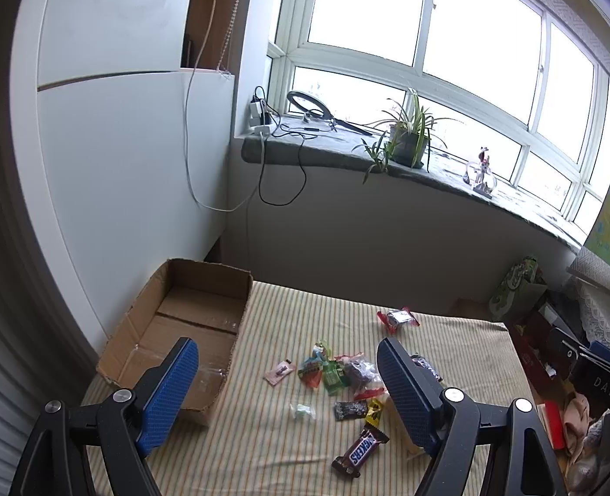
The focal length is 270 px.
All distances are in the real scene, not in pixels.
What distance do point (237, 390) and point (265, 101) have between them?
89.0 cm

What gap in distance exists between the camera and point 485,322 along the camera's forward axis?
0.517 m

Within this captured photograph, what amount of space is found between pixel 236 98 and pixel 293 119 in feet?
1.992

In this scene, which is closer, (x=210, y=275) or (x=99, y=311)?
(x=99, y=311)

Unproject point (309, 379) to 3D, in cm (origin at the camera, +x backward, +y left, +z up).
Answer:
(-36.2, -0.8, -19.2)

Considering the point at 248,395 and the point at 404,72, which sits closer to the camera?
the point at 248,395

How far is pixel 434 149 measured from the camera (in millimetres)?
1379

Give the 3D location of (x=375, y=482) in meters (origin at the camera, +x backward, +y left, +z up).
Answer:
(-0.239, -0.099, -0.298)

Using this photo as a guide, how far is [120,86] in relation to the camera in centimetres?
24.8

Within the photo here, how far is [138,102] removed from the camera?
30.4 centimetres

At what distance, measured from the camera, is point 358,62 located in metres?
1.173

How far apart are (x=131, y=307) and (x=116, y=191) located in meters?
0.177

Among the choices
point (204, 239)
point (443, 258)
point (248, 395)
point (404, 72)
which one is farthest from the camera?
point (404, 72)

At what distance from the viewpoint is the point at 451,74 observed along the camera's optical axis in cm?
113.9

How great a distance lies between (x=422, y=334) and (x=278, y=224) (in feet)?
1.870

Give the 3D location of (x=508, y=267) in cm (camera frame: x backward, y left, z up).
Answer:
(-86.5, -83.7, -6.0)

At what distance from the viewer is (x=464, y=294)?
960 mm

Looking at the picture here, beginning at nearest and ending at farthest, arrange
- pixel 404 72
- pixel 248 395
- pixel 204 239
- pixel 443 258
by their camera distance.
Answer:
1. pixel 248 395
2. pixel 204 239
3. pixel 443 258
4. pixel 404 72

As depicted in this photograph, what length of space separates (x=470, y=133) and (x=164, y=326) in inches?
69.51

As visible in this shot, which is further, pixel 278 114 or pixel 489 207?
pixel 278 114

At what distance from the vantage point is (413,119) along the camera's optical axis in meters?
0.760

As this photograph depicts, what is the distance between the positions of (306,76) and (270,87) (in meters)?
0.220

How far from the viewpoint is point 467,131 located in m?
1.306
